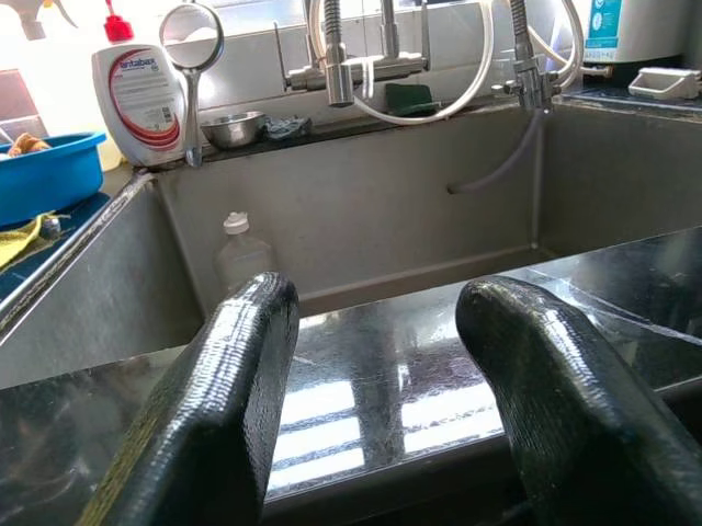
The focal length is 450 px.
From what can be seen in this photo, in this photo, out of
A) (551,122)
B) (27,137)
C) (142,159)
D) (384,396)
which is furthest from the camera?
(551,122)

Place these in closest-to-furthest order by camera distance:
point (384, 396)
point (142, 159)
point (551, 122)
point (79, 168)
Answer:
1. point (384, 396)
2. point (79, 168)
3. point (142, 159)
4. point (551, 122)

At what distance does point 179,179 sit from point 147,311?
0.669 ft

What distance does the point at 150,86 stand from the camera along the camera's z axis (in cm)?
50.0

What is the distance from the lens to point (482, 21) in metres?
0.593

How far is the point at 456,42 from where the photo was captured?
59.9cm

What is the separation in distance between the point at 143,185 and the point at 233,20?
0.249 m

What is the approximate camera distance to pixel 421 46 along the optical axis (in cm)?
57.0

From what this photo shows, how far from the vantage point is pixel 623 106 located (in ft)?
1.564

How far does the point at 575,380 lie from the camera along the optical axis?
0.062 meters

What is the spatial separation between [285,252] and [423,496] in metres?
0.518

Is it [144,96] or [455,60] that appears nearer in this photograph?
[144,96]

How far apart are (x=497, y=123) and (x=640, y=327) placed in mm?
519

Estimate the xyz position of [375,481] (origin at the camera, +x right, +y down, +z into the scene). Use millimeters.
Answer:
(6, 56, 113)

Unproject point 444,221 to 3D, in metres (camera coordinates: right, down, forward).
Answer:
(0.134, -0.061, 0.648)

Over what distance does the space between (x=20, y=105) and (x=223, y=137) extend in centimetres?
23.5

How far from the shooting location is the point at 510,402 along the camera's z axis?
0.271 ft

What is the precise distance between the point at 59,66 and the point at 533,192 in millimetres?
635

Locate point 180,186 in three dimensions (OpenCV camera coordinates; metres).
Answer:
(-0.218, -0.096, 0.549)

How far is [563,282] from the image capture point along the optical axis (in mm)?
176

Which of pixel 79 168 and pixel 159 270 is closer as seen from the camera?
pixel 79 168

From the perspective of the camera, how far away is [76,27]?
487 mm

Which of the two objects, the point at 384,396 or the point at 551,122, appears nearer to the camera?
the point at 384,396
